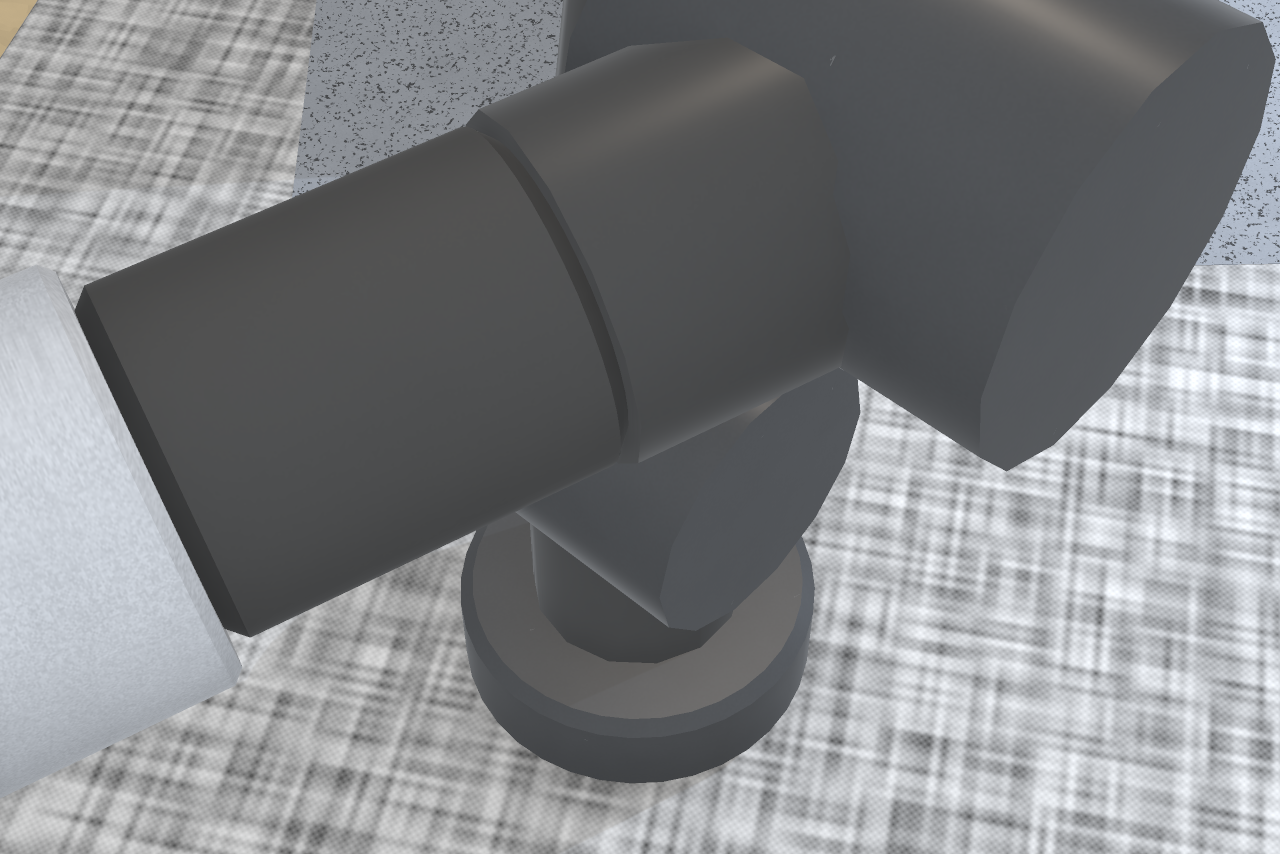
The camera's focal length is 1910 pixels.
The estimated depth of pixel (x=405, y=787) from the camera is 58.1 centimetres.
The distance between the lens and pixel (x=780, y=523) is 52.8 centimetres.
From the lens, pixel (x=363, y=125) is about 76.9 centimetres away.
